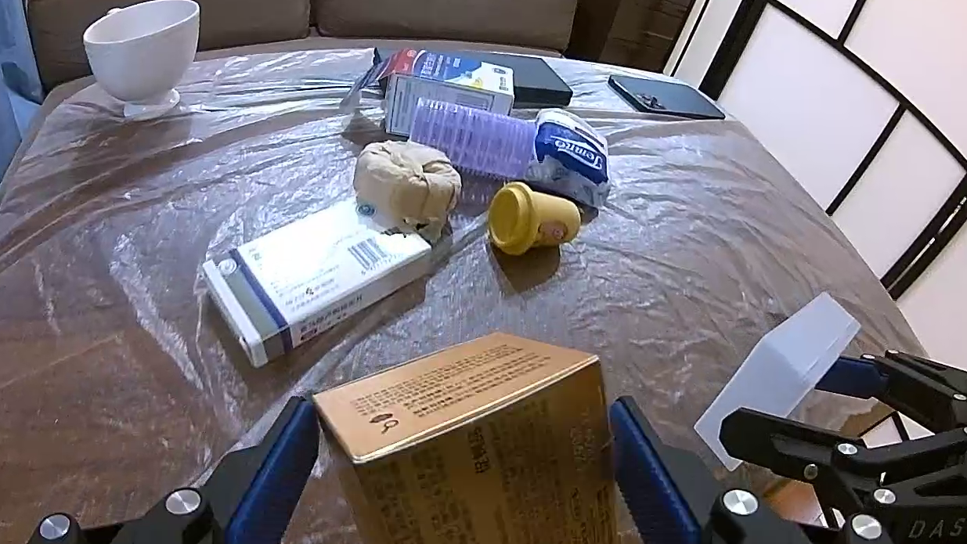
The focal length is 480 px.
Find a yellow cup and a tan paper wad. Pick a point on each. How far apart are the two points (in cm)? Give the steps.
Yellow cup: at (533, 217), depth ≈ 22.9 cm
Tan paper wad: at (409, 178), depth ≈ 21.6 cm
Difference across the image ≈ 6.1 cm
Depth difference = 22.9 − 21.6 = 1.3 cm
Distance = √(difference across the image² + depth difference²) = √(6.1² + 1.3²) = 6.2 cm
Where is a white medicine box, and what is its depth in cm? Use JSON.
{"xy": [315, 283], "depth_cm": 19.0}
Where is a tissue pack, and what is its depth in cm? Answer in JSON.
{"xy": [571, 155], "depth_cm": 27.5}
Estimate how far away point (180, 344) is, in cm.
17.4
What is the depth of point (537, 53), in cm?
157.1
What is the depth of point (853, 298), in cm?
30.3
